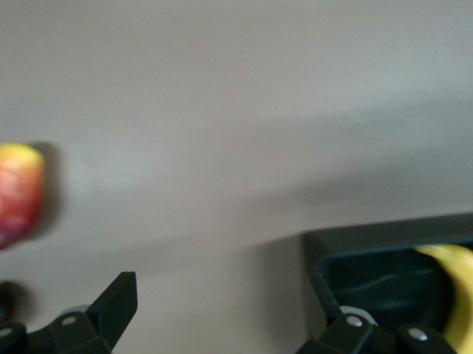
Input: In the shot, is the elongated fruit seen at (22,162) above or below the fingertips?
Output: above
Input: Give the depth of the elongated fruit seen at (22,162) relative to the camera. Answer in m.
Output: 0.29m
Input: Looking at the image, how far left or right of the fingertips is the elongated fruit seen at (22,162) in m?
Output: 0.21m to the left
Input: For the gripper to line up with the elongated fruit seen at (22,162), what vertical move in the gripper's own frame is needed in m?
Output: 0.07m up
